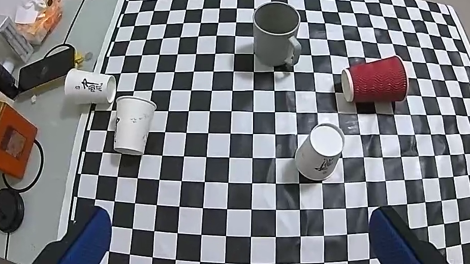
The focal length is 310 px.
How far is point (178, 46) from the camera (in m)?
0.650
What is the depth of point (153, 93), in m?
0.601
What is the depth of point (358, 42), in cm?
64.0
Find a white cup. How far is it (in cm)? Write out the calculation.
Position in the image: (135, 112)
Opposite edges: (132, 154), (136, 97)
Size in pixels = sqrt((136 - 132)^2 + (154 - 97)^2) = 57 px
Actual size ≈ 9.6 cm
Distance from the camera = focal length * actual size / size in pixels = 310 * 9.6 / 57 = 52.2 cm
